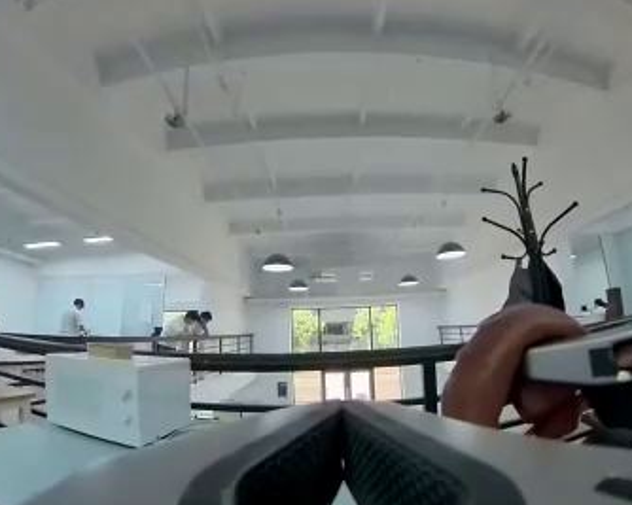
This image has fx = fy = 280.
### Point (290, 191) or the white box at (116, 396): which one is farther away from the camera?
Point (290, 191).

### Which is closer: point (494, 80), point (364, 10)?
Point (364, 10).

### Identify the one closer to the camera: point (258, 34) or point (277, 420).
Point (277, 420).

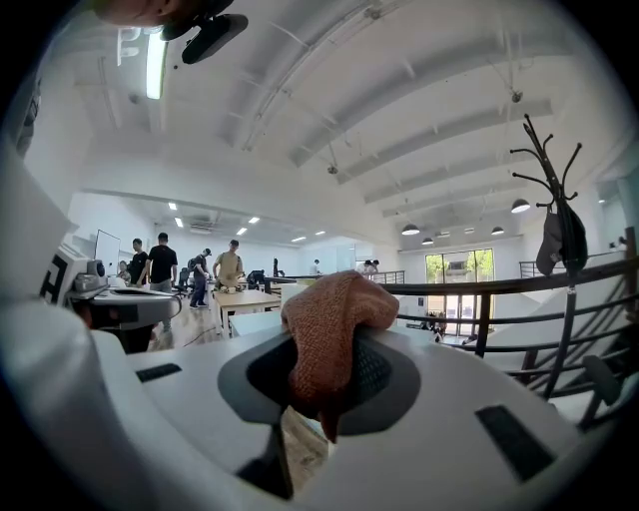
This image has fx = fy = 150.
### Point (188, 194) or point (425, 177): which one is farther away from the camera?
Point (425, 177).

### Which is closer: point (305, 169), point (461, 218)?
Point (305, 169).

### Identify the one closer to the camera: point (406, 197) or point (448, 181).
Point (448, 181).

